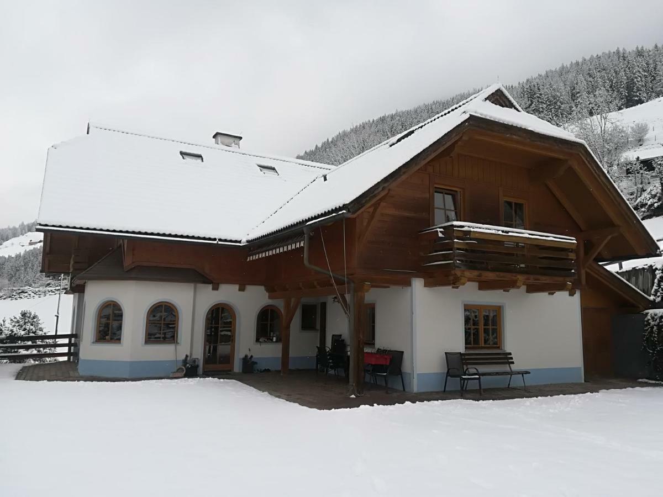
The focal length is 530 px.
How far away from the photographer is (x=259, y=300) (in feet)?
47.6

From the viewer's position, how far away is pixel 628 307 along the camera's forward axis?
14008mm

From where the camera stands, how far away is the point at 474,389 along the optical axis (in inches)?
439

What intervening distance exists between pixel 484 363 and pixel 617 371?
5.58 meters

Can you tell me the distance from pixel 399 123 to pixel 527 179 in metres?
35.8

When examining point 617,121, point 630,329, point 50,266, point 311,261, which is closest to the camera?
point 311,261

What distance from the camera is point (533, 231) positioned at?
1153 centimetres

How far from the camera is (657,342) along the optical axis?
1290cm

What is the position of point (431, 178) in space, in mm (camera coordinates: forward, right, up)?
(11211, 2137, 1490)

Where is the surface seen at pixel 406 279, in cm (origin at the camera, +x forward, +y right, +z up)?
(1059, 151, -62)

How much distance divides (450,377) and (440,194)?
392 cm

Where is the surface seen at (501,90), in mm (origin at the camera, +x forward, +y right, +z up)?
(12664, 4104, 3811)

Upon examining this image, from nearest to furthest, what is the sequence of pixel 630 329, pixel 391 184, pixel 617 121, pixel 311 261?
pixel 391 184 → pixel 311 261 → pixel 630 329 → pixel 617 121

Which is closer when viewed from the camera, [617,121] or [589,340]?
[589,340]

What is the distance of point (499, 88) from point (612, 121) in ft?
114

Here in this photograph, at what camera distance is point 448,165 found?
37.7 ft

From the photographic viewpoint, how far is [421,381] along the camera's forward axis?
414 inches

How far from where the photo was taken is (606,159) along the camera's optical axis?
119ft

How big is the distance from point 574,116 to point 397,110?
16771 millimetres

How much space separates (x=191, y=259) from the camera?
1353cm

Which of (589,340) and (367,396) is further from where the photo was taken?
(589,340)

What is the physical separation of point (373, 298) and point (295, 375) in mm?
3162

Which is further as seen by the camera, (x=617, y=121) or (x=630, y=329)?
(x=617, y=121)
